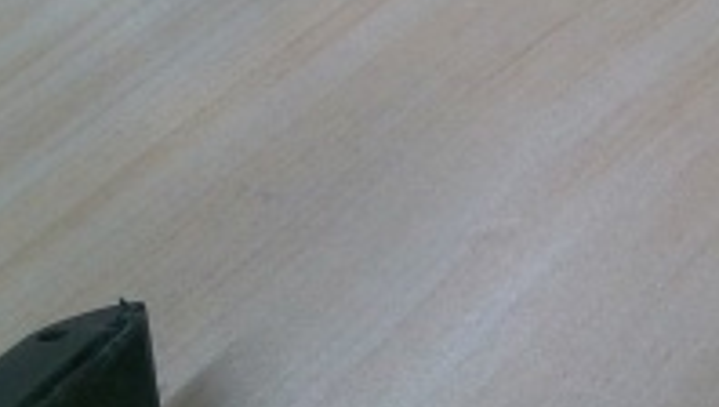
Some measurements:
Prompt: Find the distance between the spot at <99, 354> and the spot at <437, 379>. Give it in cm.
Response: 4.9

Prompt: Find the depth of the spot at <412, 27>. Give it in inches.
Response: 5.6

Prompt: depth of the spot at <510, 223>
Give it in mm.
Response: 121

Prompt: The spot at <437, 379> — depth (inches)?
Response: 4.3

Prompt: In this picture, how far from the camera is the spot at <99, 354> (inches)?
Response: 3.0

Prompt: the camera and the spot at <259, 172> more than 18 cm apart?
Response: No

